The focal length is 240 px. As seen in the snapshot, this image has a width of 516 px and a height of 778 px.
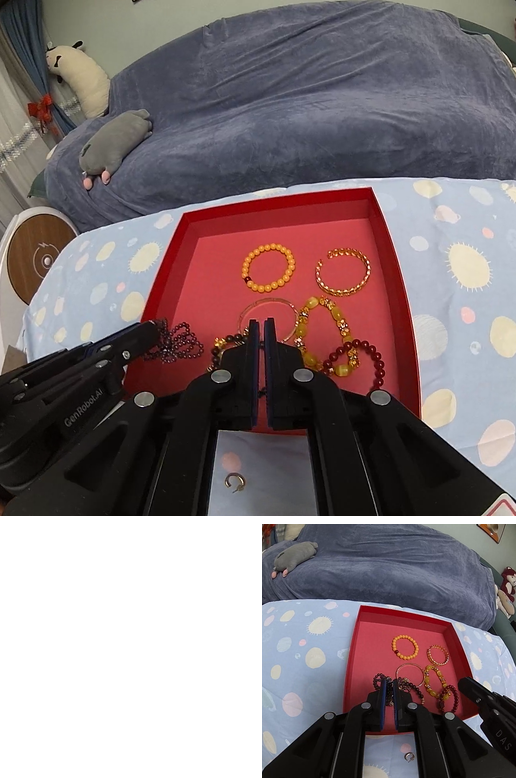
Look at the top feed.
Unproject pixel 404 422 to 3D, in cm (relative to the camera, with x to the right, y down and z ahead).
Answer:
(4.2, 4.7, 5.0)

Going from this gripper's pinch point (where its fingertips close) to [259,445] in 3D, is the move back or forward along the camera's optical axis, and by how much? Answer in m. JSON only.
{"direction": "forward", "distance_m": 0.033}

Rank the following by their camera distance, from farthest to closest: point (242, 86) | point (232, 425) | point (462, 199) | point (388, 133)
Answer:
point (242, 86), point (388, 133), point (462, 199), point (232, 425)

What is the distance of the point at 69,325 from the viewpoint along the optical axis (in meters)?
0.324

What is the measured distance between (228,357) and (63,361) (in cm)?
12.8

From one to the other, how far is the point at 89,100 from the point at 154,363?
5.923ft

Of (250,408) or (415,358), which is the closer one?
(250,408)

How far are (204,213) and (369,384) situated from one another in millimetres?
270

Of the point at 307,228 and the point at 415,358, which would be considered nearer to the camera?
the point at 415,358

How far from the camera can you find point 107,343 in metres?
0.119

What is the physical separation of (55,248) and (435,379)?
1.331 m

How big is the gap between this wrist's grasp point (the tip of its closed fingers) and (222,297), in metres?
0.150

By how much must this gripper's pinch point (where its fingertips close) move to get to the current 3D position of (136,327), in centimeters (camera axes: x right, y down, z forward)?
(-8.6, 0.4, 1.9)

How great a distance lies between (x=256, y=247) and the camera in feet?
0.998

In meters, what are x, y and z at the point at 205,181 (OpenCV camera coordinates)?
(-0.179, -0.261, 0.799)

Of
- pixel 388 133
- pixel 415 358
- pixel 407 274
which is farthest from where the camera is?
pixel 388 133

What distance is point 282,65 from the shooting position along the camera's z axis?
0.812 meters

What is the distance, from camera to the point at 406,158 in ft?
2.044

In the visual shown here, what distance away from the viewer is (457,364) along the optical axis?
149 mm

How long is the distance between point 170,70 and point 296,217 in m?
1.283

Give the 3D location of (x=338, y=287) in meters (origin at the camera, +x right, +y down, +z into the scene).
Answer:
(0.081, 0.030, 0.238)

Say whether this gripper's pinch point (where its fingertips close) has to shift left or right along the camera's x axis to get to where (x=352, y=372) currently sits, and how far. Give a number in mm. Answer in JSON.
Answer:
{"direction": "right", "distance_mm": 76}

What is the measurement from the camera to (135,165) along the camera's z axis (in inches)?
33.67

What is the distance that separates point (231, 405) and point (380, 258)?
22.5 centimetres

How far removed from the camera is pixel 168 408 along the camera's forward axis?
0.066m

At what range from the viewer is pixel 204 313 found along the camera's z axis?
0.263 metres

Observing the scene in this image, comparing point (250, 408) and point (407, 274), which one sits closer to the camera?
point (250, 408)
